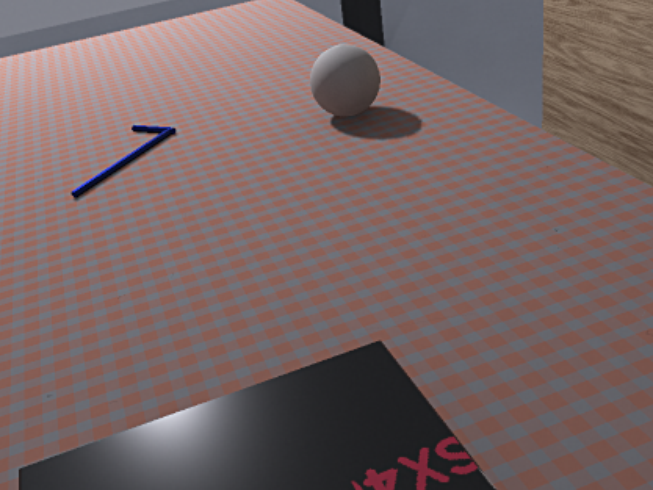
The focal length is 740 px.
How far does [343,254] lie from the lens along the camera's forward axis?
29.6 cm

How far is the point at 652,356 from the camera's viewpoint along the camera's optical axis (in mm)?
223

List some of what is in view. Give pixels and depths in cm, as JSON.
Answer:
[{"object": "ball", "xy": [345, 80], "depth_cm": 39.9}, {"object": "hex key", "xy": [129, 157], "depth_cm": 41.0}]

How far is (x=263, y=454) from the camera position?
0.583 ft

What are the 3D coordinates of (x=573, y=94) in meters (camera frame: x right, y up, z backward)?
(0.285, 0.173, -0.860)

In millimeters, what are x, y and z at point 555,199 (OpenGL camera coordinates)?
(95, 19, -311)

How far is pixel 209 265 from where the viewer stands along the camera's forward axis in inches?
11.93

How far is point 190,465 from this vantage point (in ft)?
0.583

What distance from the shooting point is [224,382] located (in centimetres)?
23.8

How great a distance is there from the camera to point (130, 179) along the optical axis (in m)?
0.391

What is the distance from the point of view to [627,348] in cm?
22.7
